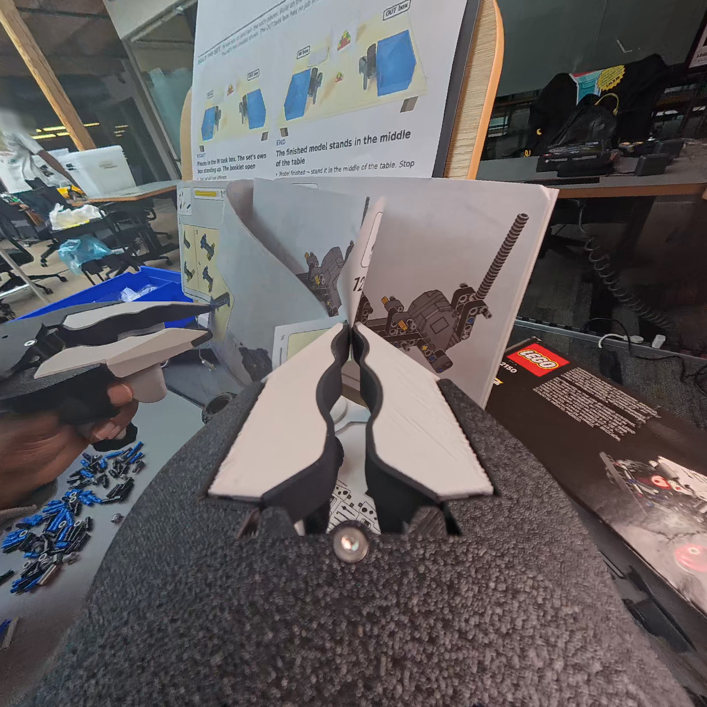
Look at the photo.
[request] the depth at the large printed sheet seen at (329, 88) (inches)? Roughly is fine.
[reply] Roughly 7 in from the viewpoint.
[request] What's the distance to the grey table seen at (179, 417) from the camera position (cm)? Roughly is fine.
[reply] It's 45 cm away.
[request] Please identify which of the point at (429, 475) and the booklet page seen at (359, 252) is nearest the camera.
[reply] The nearer one is the point at (429, 475).
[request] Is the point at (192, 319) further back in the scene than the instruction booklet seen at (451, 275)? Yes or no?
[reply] yes
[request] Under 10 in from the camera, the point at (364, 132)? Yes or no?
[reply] yes
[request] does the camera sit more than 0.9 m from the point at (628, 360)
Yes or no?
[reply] yes
